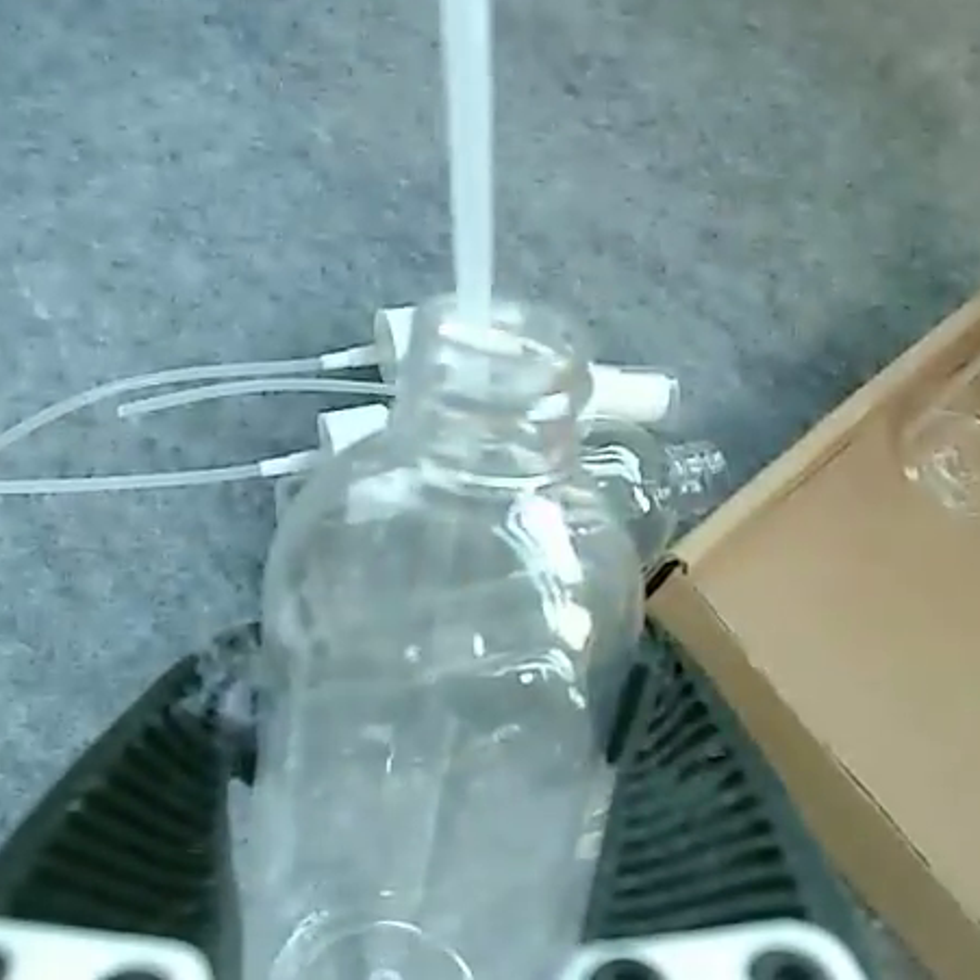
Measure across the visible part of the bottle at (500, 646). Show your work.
Physical size: about 4.4 cm
Endpoints: (264, 633), (631, 654)
Apparent size = sqrt((631 - 264)^2 + (654 - 633)^2) = 368 px
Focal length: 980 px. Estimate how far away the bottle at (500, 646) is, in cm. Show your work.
Depth = focal length * physical size / apparent size = 980 * 4.4 / 368 = 11.7 cm
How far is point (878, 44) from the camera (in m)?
0.379
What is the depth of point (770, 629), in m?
0.261
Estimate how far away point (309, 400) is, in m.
0.271
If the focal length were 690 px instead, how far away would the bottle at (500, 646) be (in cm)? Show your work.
Depth = focal length * physical size / apparent size = 690 * 4.4 / 368 = 8.3 cm
